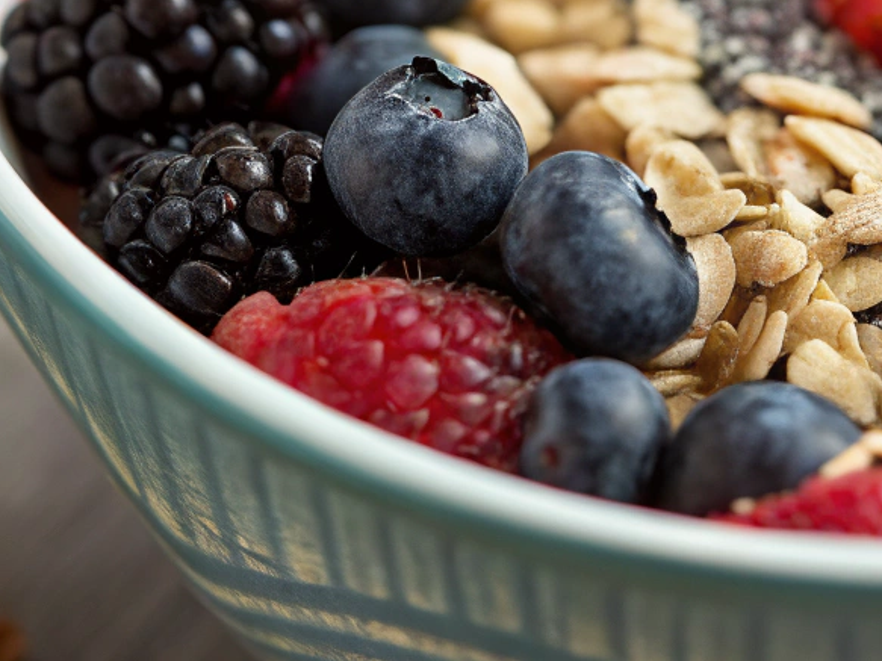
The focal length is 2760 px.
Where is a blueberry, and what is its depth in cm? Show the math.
Location: (599, 257)
Endpoints: (534, 170), (666, 348)
Apparent span = √((666 - 534)² + (348 - 170)²) = 222 px
True span ≈ 1.5 cm
Distance = focal length × true span / apparent span = 2760 × 1.5 / 222 = 18.6 cm
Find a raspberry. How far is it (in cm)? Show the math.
Location: (406, 357)
Endpoints: (223, 319), (533, 387)
Apparent span = √((533 - 223)² + (387 - 319)²) = 317 px
True span ≈ 2.1 cm
Distance = focal length × true span / apparent span = 2760 × 2.1 / 317 = 18.3 cm
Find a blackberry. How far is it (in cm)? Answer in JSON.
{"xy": [150, 37], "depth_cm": 20.4}
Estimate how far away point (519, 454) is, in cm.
17.7
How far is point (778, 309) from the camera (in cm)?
19.1
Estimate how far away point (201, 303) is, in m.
0.187
